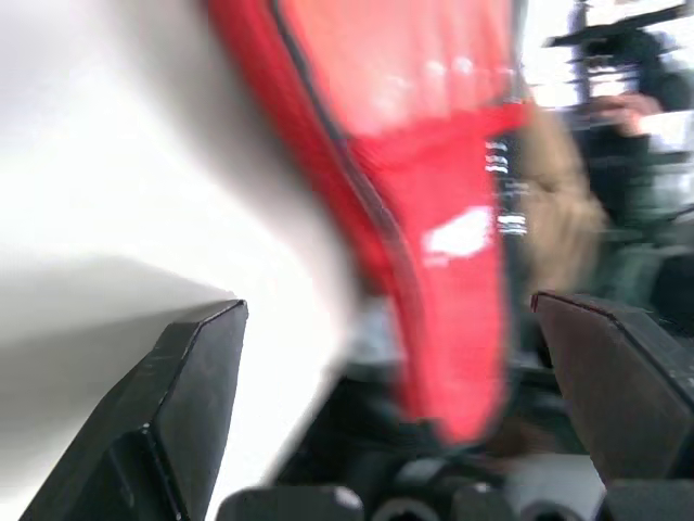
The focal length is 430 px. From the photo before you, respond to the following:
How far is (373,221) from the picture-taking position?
0.128m

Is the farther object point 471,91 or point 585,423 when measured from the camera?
point 471,91

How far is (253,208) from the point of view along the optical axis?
114 millimetres

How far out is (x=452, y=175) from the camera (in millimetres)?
155

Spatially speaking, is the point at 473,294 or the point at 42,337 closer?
the point at 42,337

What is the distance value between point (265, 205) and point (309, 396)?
66 mm

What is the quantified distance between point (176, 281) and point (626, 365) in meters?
0.092

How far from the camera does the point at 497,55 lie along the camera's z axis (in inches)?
6.96

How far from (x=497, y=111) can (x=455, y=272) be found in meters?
0.074

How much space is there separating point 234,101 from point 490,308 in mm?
135

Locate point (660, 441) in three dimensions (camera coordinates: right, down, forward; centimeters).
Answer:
(4.6, 2.6, 6.3)

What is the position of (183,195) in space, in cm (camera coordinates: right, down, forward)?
(-3.9, -1.6, 10.0)

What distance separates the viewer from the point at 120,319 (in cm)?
9.3

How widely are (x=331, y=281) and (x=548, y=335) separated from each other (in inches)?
2.74

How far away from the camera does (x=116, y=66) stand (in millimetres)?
88

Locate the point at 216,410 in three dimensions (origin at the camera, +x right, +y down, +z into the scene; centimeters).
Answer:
(-2.5, 2.7, 7.9)

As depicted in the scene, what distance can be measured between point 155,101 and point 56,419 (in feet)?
0.233

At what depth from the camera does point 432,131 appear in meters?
0.142

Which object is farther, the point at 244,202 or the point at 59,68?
the point at 244,202

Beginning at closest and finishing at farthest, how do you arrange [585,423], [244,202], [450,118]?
1. [585,423]
2. [244,202]
3. [450,118]

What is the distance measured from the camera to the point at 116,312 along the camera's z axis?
9.2 centimetres

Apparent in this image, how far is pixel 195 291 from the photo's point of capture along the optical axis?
10.4cm

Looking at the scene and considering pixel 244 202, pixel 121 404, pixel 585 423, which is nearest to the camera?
pixel 121 404
